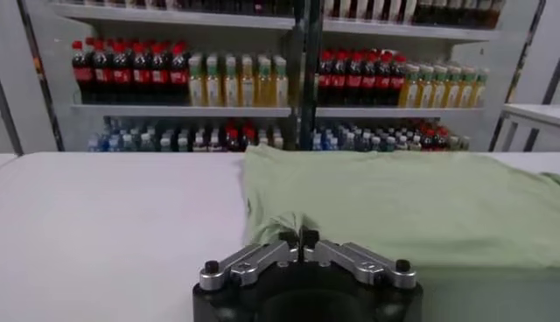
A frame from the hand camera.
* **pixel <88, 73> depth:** 111.5 centimeters
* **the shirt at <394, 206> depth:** 41.2 centimeters
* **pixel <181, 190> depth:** 44.4 centimeters
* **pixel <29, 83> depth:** 160.2 centimeters
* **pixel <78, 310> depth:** 25.8 centimeters
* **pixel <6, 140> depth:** 169.5 centimeters
